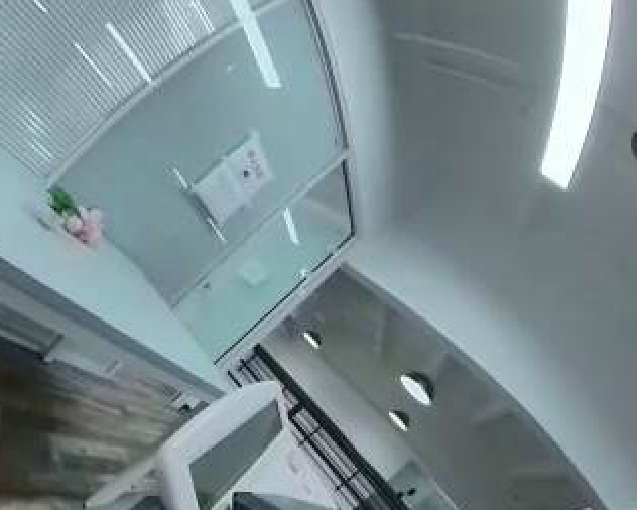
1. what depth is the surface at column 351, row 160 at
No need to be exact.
The surface at column 351, row 160 lies at roughly 254 cm from the camera.
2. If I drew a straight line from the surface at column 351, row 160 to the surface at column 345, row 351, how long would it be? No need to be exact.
The Euclidean distance from the surface at column 351, row 160 to the surface at column 345, row 351 measures 331 cm.
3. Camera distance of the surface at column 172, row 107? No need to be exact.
Measured from the camera, the surface at column 172, row 107 is 134 cm away.
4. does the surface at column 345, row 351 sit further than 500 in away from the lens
No
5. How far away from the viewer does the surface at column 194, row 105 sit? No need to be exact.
The depth of the surface at column 194, row 105 is 142 cm.
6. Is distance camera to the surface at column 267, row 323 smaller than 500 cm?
Yes
